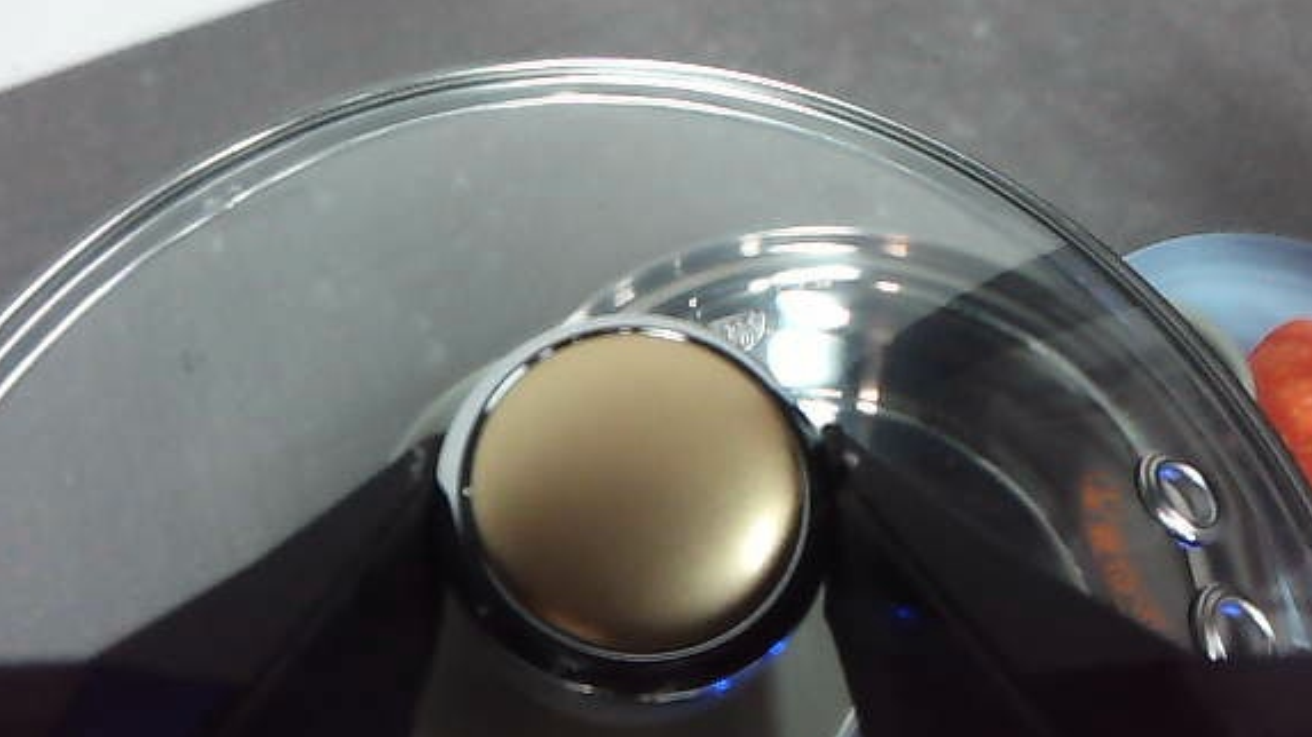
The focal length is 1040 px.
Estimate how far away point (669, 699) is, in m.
0.103
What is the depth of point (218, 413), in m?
0.181
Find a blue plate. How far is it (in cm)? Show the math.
Position in the image: (1239, 280)
Endpoints: (1236, 234), (1236, 344)
Size in pixels = 344 - 234 = 110 px
Actual size ≈ 5.7 cm
Distance from the camera = focal length · actual size / size in pixels = 1040 · 5.7 / 110 = 53.9 cm
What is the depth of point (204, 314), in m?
0.178
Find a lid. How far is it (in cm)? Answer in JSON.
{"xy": [241, 344], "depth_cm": 18.1}
